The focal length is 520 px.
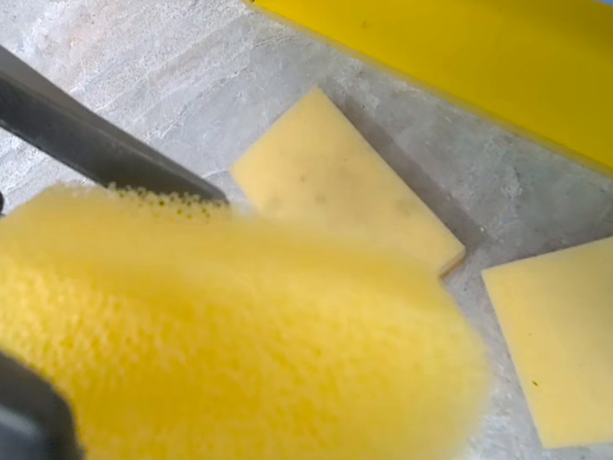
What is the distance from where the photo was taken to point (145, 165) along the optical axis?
3.51 inches

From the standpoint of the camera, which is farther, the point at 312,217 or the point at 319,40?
the point at 319,40

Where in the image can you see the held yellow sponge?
(207, 373)

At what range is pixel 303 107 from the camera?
0.30m

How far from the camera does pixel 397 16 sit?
0.31 m

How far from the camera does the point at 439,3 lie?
29.9 centimetres

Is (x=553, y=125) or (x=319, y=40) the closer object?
(x=553, y=125)

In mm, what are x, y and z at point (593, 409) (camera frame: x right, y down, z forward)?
(108, 65, 242)

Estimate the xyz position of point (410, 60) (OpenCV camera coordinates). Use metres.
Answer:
(0.053, -0.087, 0.300)

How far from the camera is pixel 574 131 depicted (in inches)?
10.68

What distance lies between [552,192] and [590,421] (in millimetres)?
95

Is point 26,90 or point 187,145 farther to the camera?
point 187,145

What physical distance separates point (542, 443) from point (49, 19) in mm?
445

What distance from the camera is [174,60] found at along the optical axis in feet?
1.20

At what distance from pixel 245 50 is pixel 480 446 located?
0.25 meters

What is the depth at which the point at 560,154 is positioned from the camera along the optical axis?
28.2 cm

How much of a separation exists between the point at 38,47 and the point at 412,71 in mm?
323

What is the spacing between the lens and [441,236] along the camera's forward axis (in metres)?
0.27
